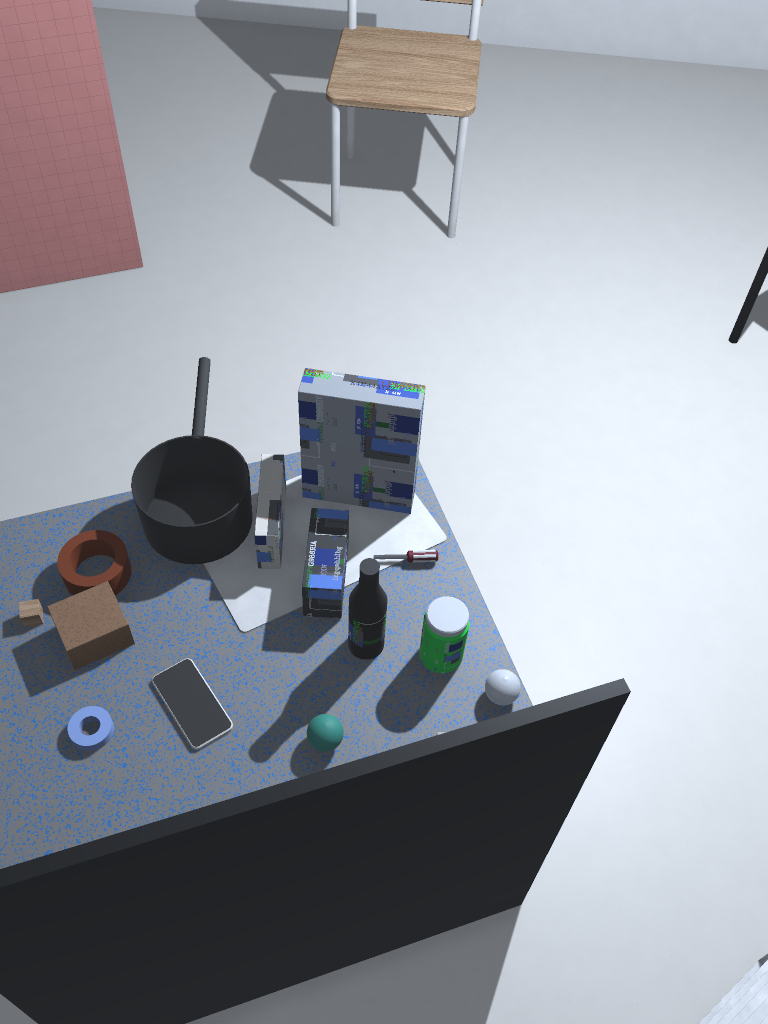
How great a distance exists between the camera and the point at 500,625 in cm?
240.1

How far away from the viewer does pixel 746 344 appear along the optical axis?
301.8 cm

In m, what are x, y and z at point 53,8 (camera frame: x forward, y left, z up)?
(2.449, 0.806, 1.228)

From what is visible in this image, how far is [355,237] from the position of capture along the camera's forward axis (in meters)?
3.25

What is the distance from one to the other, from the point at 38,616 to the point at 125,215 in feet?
5.55

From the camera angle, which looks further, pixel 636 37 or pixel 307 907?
pixel 636 37

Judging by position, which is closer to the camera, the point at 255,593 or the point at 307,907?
the point at 307,907

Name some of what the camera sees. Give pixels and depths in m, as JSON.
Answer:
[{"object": "cube", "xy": [31, 613], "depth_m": 1.643}, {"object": "box", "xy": [270, 511], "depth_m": 1.696}]

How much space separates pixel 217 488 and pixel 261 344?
1189mm

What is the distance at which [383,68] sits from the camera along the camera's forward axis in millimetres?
3010

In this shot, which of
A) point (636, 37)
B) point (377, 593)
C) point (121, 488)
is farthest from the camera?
point (636, 37)

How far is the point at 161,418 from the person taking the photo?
9.039 ft

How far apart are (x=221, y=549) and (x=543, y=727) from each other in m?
0.71

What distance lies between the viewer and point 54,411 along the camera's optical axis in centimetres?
275.6

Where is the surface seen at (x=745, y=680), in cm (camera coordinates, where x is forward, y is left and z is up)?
(233.7, -84.1, -39.2)

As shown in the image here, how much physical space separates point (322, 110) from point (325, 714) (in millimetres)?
2790

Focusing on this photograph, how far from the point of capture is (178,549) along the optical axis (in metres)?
1.71

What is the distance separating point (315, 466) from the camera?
1763 mm
